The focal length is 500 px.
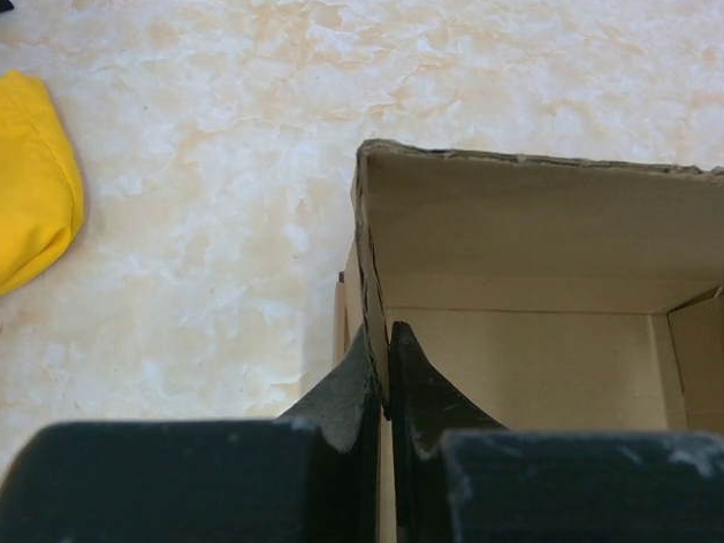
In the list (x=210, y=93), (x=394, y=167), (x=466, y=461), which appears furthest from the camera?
(x=210, y=93)

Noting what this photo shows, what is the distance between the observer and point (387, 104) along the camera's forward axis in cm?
41.0

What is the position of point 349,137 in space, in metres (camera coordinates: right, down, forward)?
(-0.010, -0.107, 0.398)

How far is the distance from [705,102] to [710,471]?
51.9 centimetres

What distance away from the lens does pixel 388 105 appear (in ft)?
1.342

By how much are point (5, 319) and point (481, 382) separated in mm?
324

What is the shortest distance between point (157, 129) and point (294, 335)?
0.194 metres

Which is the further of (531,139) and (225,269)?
(531,139)

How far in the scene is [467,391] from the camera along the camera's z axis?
1.112ft

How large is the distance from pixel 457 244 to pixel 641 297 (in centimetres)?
18.0

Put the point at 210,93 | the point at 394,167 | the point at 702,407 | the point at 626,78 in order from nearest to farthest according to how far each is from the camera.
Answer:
1. the point at 394,167
2. the point at 702,407
3. the point at 210,93
4. the point at 626,78

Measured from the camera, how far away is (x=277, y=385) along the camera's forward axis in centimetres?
33.9

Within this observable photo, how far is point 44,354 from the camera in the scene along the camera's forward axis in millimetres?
338

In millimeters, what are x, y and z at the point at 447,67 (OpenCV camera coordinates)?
(74, -176, 424)

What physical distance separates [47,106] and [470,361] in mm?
358

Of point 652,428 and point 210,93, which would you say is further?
point 210,93

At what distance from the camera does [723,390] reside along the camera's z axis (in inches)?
12.18

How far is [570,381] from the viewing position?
0.337 metres

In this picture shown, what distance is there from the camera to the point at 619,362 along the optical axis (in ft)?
1.111

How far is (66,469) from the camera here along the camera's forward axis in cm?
3.3

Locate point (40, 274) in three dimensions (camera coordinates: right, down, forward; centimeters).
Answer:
(-22.1, 0.2, 35.3)

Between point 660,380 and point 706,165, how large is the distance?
0.669 ft

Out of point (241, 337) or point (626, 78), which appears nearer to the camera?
point (241, 337)
